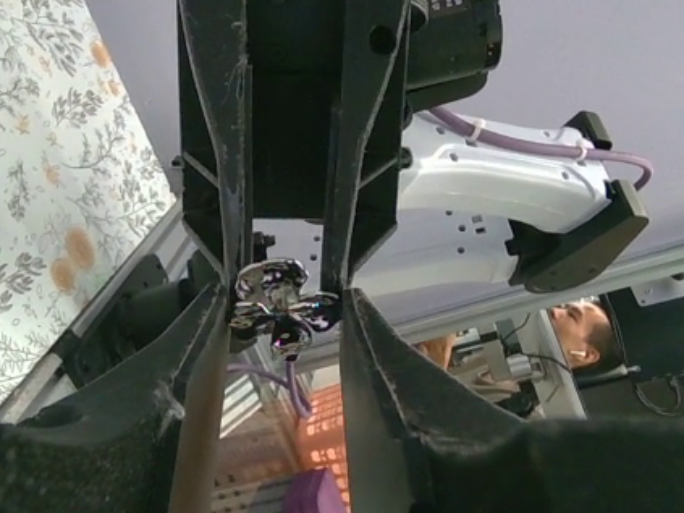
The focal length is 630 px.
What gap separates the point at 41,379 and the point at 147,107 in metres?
0.44

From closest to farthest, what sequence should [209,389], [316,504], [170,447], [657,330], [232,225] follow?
[170,447] < [209,389] < [232,225] < [316,504] < [657,330]

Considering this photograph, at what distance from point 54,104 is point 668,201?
0.71m

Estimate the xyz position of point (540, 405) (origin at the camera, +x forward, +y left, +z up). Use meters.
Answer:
(1.105, -0.335, -0.250)

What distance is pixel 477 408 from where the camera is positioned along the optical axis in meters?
0.08

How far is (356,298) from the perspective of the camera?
0.440 ft

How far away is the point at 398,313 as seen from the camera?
85.3 cm

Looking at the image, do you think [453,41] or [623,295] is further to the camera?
[623,295]

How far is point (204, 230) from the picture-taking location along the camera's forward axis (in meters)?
0.20

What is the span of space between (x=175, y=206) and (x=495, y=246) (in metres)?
0.41

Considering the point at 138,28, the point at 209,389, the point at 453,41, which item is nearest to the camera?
the point at 209,389

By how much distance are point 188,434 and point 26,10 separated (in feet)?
1.95

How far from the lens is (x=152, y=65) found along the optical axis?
75.1cm

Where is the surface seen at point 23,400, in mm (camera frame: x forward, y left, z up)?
(409, 213, -96)

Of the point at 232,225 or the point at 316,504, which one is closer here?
the point at 232,225

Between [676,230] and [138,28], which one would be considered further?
[676,230]

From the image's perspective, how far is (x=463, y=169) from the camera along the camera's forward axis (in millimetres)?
381

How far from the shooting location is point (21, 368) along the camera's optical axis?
417 mm

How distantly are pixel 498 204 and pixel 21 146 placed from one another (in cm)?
37.0

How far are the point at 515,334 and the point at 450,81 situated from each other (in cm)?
90.2

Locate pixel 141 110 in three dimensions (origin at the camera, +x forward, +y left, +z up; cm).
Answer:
(77.0, 25.4, 18.4)

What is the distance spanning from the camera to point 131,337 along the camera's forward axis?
0.53 metres

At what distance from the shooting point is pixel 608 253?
18.92 inches
